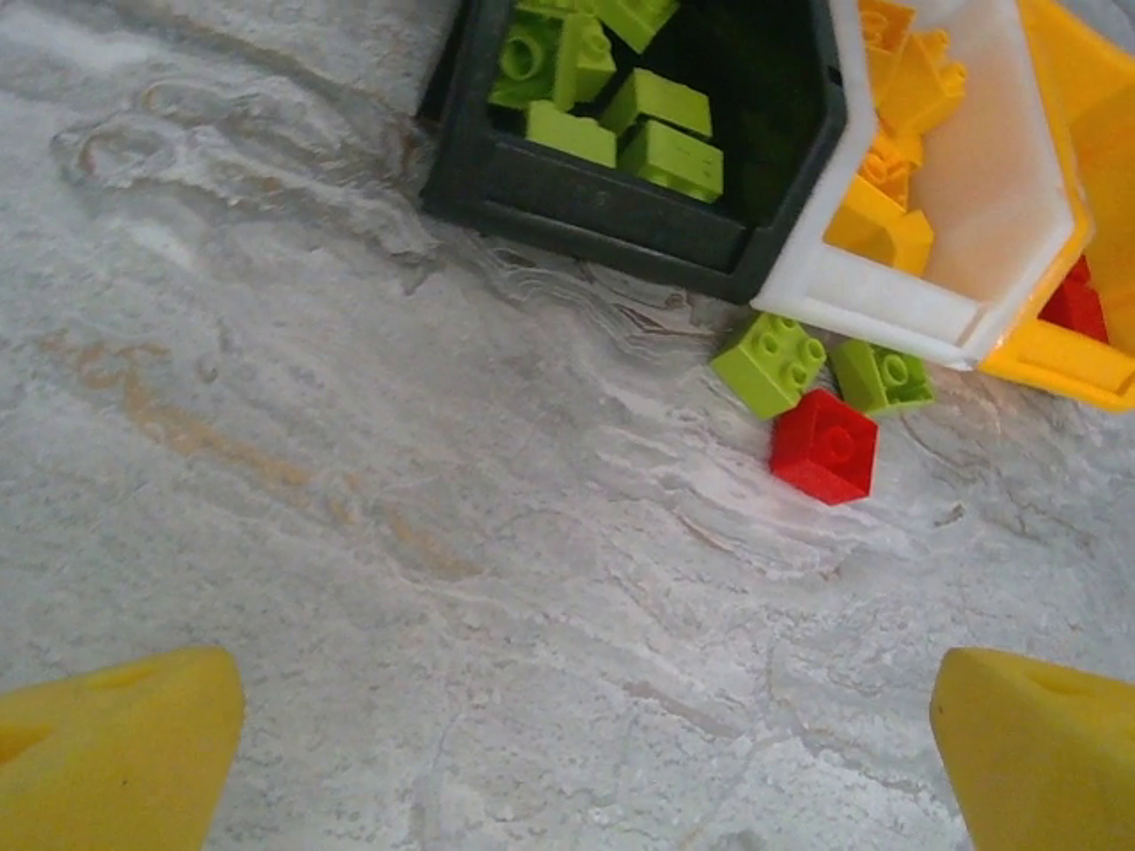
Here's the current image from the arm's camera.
A gripper closing on the red lego located at 825,447 needs an opening of about 4.0 cm.
The z-distance from the camera to the white container located at 967,215 is 30.2 cm.
From the white container located at 967,215 to the red lego located at 825,447 it is 13.7 cm.
